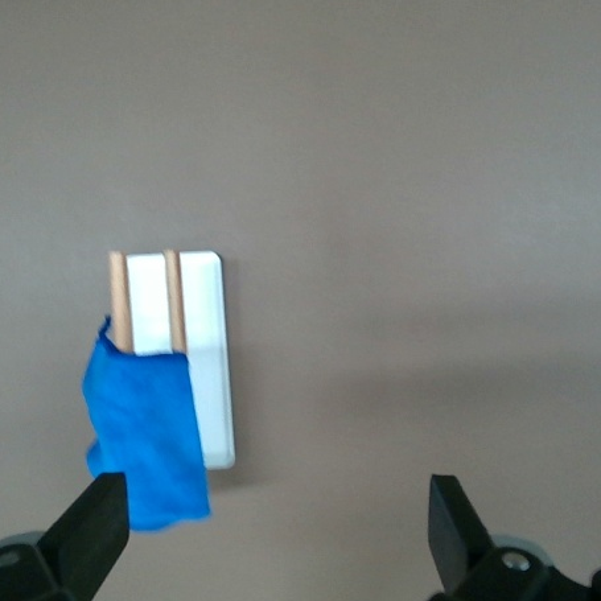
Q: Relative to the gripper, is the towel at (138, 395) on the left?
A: yep
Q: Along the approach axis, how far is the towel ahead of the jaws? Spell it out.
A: twenty-six centimetres
